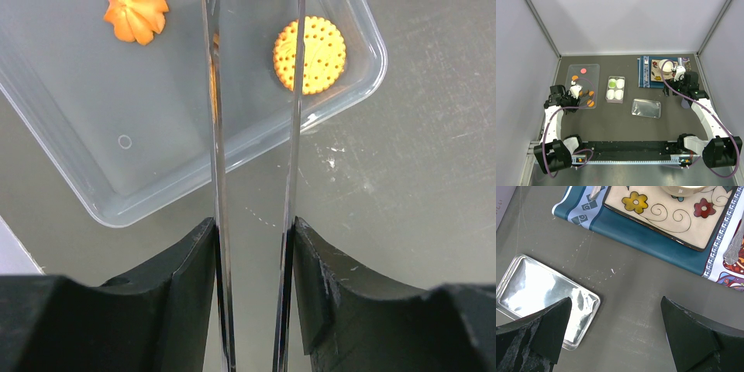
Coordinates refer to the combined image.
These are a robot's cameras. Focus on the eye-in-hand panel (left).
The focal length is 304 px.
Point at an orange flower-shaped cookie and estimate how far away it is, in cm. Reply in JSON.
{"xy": [136, 20], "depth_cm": 19.8}
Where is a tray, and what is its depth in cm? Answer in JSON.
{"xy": [116, 211], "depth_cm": 24.7}
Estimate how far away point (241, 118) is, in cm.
22.1
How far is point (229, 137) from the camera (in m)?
0.226
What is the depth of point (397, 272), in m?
0.247
